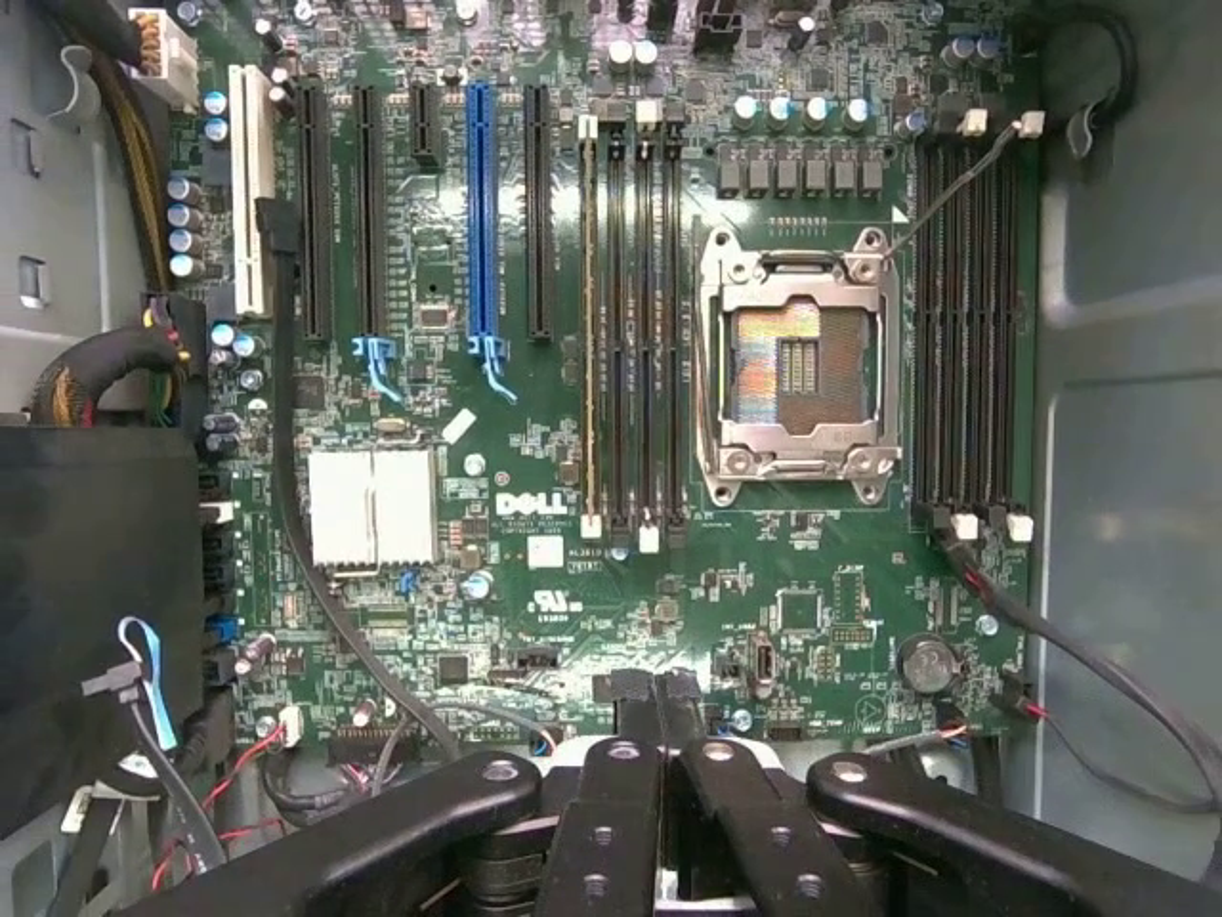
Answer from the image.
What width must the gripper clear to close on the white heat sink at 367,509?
approximately 4.6 centimetres
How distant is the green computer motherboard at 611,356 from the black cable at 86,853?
approximately 23.5 centimetres
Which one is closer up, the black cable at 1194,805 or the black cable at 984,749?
the black cable at 1194,805
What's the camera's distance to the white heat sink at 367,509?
approximately 27.7 centimetres
